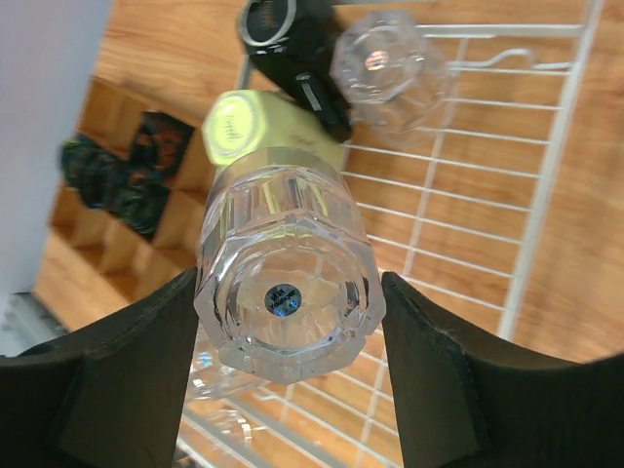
* **which farther point (348, 428) vs point (136, 334):** Point (348, 428).
* **point (136, 334) / point (422, 348) distance:** 7 centimeters.
* **measured depth of point (266, 394):** 45 centimeters.
* **range point (92, 34) to point (584, 254):** 81 centimeters.
* **nearer to lens (point (422, 348) / point (92, 34)):** Point (422, 348).
* **distance from camera to point (459, 19):** 36 centimeters.
